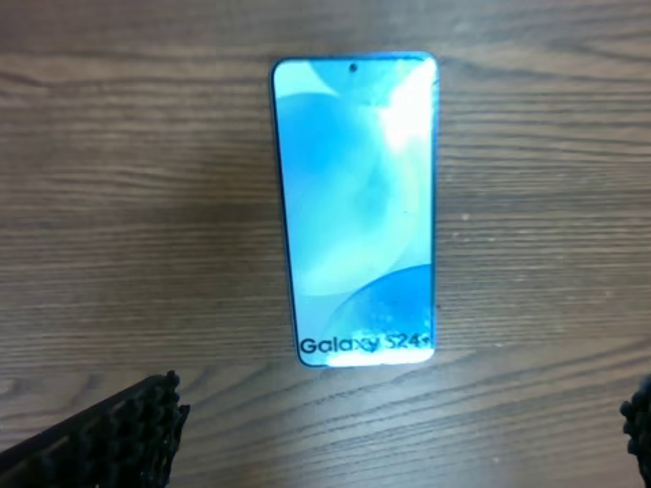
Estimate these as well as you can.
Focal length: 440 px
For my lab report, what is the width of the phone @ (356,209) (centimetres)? 7.4 cm
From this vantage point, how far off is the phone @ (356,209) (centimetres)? 21.7 cm
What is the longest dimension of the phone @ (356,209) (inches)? 6.2 in
